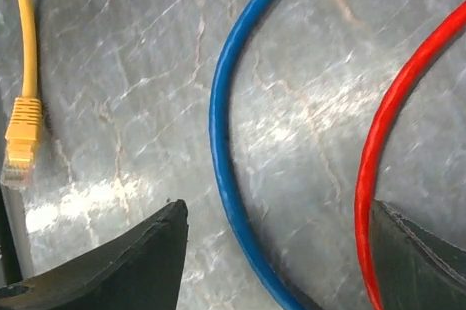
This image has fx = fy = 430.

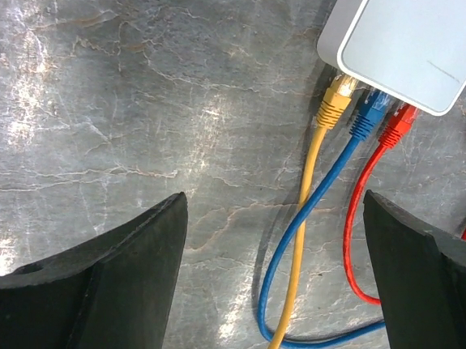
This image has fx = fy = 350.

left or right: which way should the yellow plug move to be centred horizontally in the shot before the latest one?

Right.

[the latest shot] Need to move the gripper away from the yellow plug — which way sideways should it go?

Left.

